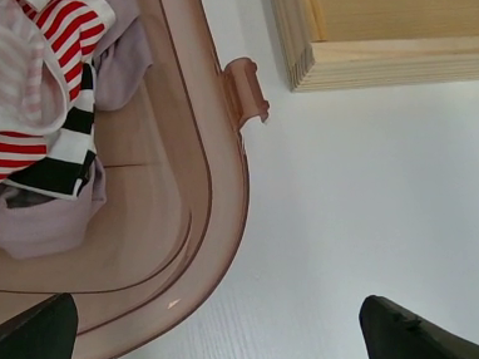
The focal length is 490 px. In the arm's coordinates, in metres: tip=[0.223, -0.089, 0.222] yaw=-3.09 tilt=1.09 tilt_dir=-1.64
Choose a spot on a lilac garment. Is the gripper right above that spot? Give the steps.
Lilac garment: pixel (28, 224)
Going straight down, the gripper lands at: (177, 325)
Error right in the picture ≈ -0.086 m
Error up in the picture ≈ 0.060 m
Picture right, in the arm's axes = (cos(yaw), sin(yaw)) = (cos(-3.09), sin(-3.09)) = (-0.999, -0.052)
Picture up, in the arm's axes = (-sin(yaw), cos(yaw)) = (0.052, -0.999)
Move = error right × picture right + error up × picture up = -0.086 × (-0.999, -0.052) + 0.060 × (0.052, -0.999) = (0.089, -0.055) m
New position = tip + move = (0.223, -0.089) + (0.089, -0.055) = (0.312, -0.144) m
Distance to move = √(0.089² + (-0.055)²) = 0.105 m
Lined up (within 0.02 m)? 0.105 ≥ 0.02, so no
